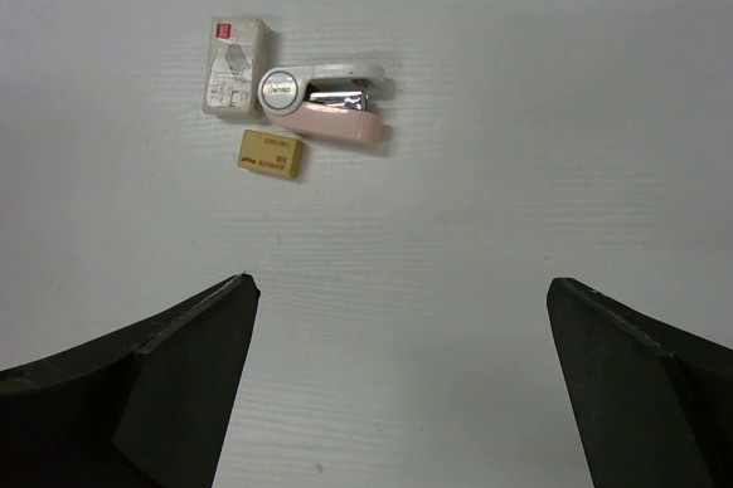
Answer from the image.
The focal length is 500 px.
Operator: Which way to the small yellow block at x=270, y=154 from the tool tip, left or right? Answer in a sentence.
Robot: Relative to the gripper, the small yellow block at x=270, y=154 is on the left.
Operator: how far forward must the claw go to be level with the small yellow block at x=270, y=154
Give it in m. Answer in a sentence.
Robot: Measured along the approach axis, the fingertips are short of the small yellow block at x=270, y=154 by 0.124 m.
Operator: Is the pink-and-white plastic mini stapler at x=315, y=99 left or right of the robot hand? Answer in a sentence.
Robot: Horizontally, the pink-and-white plastic mini stapler at x=315, y=99 is offset from the gripper to the left.
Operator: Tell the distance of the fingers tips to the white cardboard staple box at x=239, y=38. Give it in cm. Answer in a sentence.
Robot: From the fingertips, the distance to the white cardboard staple box at x=239, y=38 comes to 19.6 cm.
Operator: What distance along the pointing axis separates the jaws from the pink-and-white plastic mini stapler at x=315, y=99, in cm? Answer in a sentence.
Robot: The pink-and-white plastic mini stapler at x=315, y=99 lies ahead of the gripper tips, along the gripper axis, by 13.5 cm.
